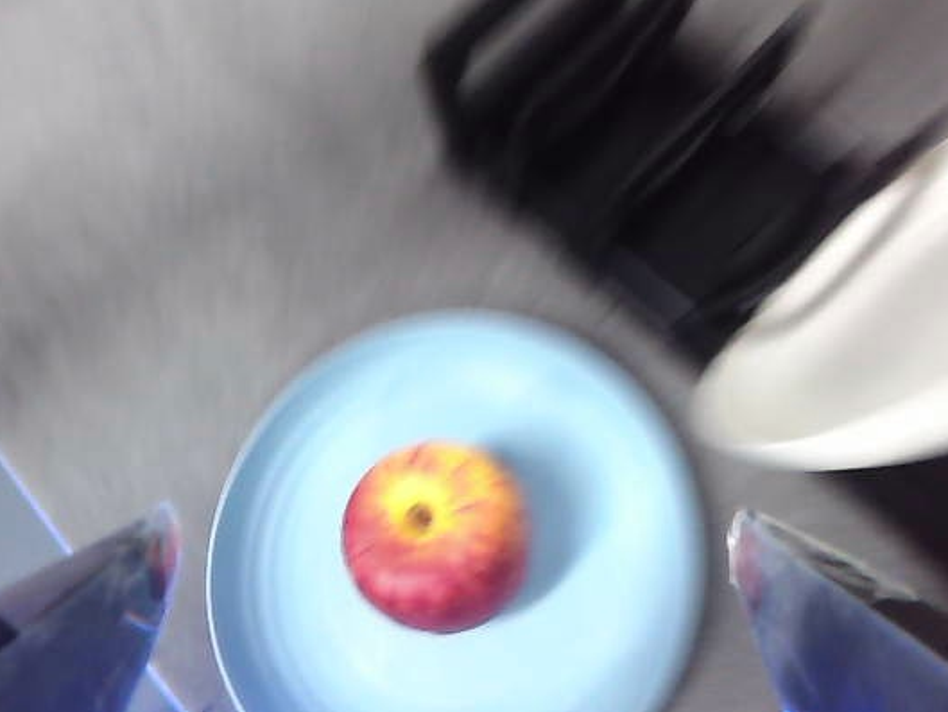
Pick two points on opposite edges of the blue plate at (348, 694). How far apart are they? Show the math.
Actual size ≈ 20.7 cm
Edges: (209, 567), (703, 551)
Size in pixels = √((703 - 209)² + (567 - 551)²) = 494 px
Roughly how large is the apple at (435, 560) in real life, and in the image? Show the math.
Actual size ≈ 6.8 cm
Edges: (435, 442), (435, 632)
Size in pixels = 632 - 442 = 190 px
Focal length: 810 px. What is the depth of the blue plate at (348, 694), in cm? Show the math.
Distance = focal length × actual size / size in pixels = 810 × 20.7 / 494 = 33.9 cm
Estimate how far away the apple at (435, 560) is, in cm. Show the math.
Distance = focal length × actual size / size in pixels = 810 × 6.8 / 190 = 29.0 cm
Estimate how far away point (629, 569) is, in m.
0.33
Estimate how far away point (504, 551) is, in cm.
28.8
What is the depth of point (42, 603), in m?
0.10
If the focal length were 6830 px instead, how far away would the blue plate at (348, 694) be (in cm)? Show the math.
Distance = focal length × actual size / size in pixels = 6830 × 20.7 / 494 = 286.2 cm
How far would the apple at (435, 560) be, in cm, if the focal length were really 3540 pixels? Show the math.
Distance = focal length × actual size / size in pixels = 3540 × 6.8 / 190 = 126.7 cm
